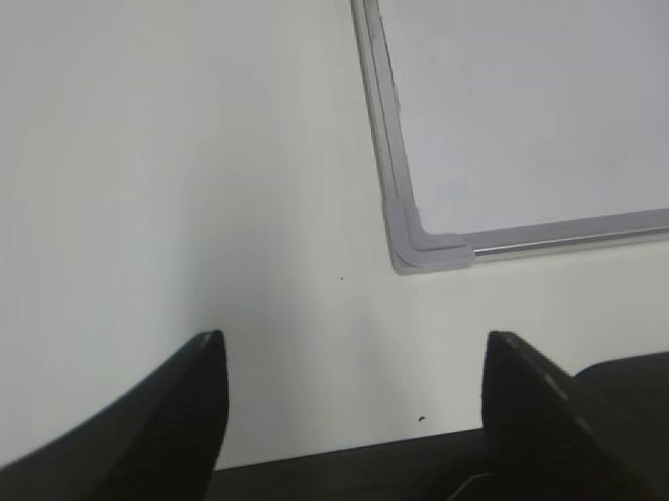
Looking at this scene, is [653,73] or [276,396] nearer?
[276,396]

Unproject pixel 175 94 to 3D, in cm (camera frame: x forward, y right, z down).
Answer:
(38.3, -11.8, -10.3)

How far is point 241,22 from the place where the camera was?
403 millimetres

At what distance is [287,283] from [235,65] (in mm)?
177

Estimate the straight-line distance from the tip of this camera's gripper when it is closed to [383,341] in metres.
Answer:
0.194

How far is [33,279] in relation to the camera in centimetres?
33.8

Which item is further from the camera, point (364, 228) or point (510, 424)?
point (364, 228)

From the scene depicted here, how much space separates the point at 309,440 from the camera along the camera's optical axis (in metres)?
0.292

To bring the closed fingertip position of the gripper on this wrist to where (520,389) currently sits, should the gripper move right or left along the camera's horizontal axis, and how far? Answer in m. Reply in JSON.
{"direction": "right", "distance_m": 0.032}

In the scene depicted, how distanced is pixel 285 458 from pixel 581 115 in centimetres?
28.8

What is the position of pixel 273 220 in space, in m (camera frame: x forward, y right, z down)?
(0.342, -0.041, -0.008)

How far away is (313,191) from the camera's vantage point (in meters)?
0.348

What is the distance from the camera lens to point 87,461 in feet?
0.230

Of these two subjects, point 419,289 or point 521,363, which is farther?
point 419,289

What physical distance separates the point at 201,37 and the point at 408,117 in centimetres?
17.5

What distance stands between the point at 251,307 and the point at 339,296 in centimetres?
5.5

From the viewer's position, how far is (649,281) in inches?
12.30

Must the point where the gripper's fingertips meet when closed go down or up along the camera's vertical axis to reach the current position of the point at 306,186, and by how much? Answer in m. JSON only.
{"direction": "up", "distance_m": 0.068}

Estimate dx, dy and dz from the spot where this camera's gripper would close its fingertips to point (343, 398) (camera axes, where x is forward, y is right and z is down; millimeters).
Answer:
(179, 2, 60)

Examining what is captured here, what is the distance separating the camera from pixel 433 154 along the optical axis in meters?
0.345

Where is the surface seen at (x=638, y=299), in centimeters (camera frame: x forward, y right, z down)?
(30.9, 18.1, 3.9)

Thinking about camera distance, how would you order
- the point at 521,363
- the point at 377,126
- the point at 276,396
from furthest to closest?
the point at 377,126 > the point at 276,396 > the point at 521,363

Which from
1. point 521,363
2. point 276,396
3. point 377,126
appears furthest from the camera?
point 377,126

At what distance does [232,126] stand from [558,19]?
249 mm

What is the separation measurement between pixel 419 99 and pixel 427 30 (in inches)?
2.34

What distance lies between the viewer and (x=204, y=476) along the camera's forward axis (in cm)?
10.5

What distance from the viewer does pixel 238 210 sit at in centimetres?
34.6
